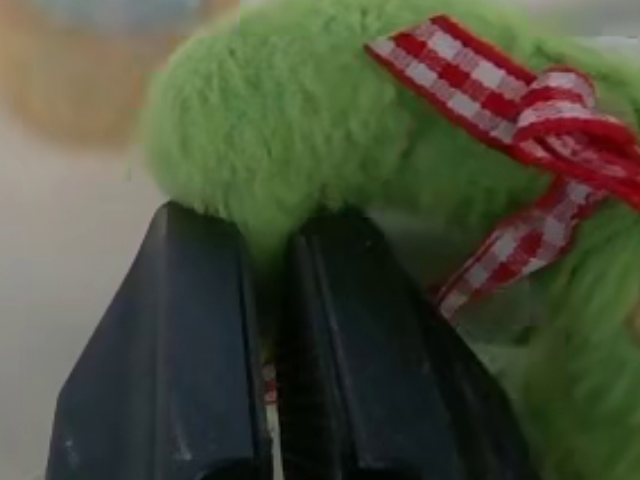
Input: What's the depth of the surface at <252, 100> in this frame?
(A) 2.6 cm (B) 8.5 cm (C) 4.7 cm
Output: B
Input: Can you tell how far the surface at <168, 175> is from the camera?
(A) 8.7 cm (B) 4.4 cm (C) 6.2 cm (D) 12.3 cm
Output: A
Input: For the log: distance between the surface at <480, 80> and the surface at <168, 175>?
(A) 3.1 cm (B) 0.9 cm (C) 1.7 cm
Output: A
